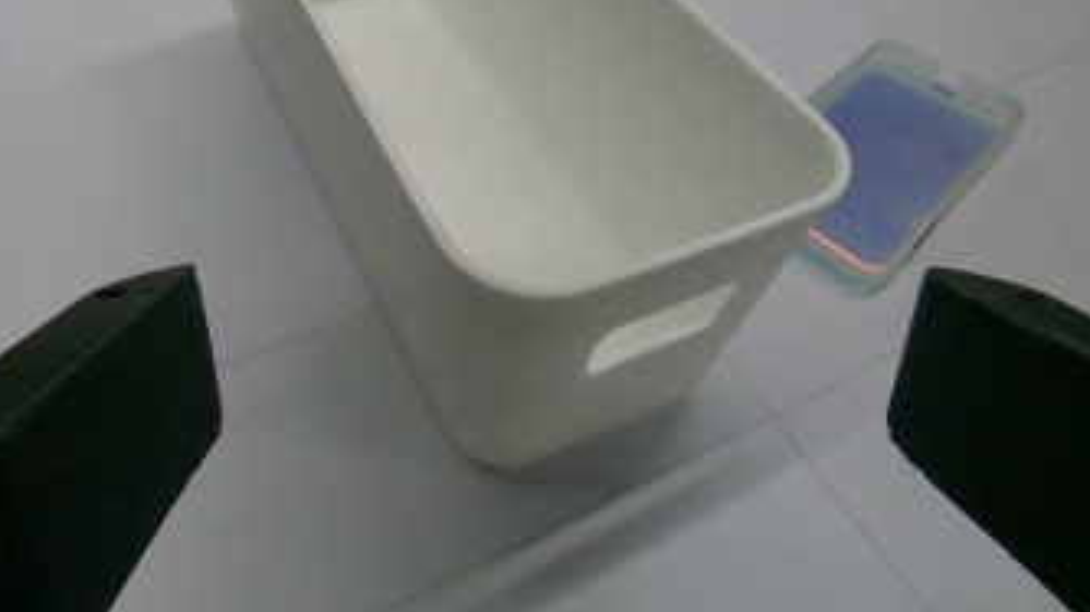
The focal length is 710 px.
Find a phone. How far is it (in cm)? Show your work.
Position in the image: (924, 122)
Opposite edges: (816, 93), (946, 207)
Apparent size = √((946 - 816)² + (207 - 93)²) = 173 px
Physical size ≈ 7.9 cm
Depth = focal length · physical size / apparent size = 710 · 7.9 / 173 = 32.4 cm
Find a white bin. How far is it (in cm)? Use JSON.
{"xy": [581, 175], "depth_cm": 26.8}
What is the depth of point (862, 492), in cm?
21.8
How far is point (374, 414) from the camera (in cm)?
22.1
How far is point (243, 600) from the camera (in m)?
0.19
